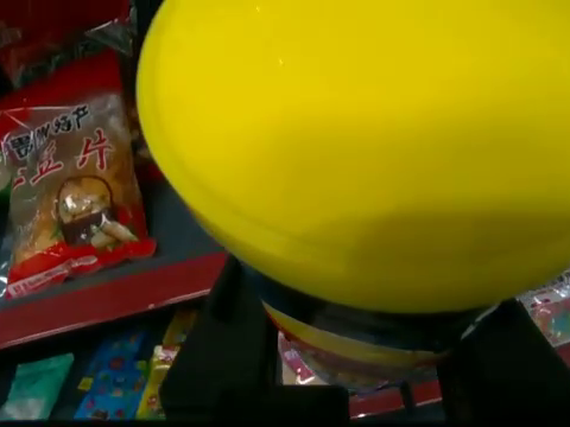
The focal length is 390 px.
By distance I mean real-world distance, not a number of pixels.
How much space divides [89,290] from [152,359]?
0.479m

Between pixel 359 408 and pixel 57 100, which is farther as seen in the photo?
pixel 359 408

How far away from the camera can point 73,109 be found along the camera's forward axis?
48.6cm

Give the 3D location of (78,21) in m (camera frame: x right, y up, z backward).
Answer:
(-0.265, 0.248, -0.526)

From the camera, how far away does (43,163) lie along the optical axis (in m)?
0.467

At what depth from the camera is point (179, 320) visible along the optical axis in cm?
87.3

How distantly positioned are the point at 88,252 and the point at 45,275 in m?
0.058

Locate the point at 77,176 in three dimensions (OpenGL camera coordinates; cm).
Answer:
(-22.5, 4.1, -44.2)

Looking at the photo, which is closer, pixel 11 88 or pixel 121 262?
pixel 121 262

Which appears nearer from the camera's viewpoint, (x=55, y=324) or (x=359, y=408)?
(x=55, y=324)

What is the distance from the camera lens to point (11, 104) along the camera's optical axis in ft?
1.647

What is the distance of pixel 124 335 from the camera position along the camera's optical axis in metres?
0.898

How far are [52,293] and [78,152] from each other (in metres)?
0.157

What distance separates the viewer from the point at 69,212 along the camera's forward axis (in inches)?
17.07

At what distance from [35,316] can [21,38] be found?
35.5cm

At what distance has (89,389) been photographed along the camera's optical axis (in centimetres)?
83.1

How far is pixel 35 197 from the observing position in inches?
18.12
